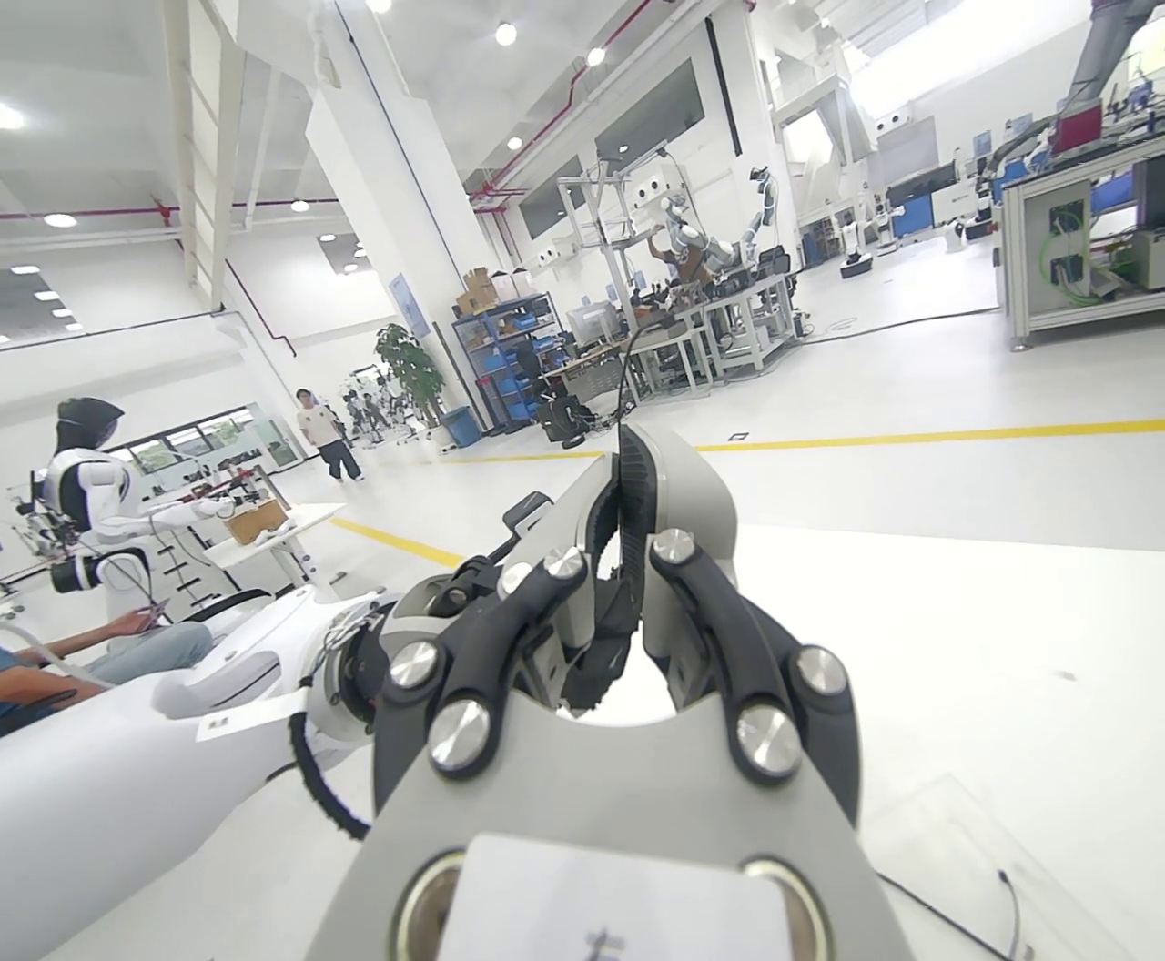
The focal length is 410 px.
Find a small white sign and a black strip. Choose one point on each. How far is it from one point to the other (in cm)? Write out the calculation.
Small white sign: at (528, 899), depth ≈ 4.4 cm
Black strip: at (714, 45), depth ≈ 517.2 cm
Gap across the image ≈ 534.0 cm
Depth gap = 517.2 - 4.4 = 512.8 cm
Straight-line distance = √(gap across the image² + depth gap²) = √(534.0² + 512.8²) = 740.4 cm
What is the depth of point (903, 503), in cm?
162.4
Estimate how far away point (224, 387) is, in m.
5.672
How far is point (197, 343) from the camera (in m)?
5.537
